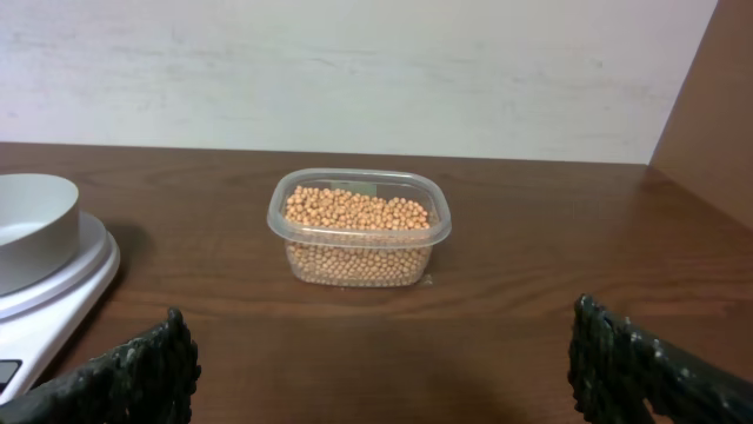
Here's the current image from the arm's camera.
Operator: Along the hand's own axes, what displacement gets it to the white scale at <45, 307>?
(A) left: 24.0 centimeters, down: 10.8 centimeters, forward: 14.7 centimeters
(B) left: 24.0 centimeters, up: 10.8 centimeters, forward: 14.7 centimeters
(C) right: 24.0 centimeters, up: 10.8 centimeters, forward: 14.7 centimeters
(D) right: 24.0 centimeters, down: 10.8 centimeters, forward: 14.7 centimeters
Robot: (A) left: 24.0 centimeters, down: 10.8 centimeters, forward: 14.7 centimeters
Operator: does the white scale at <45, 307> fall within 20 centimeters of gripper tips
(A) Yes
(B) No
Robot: (B) No
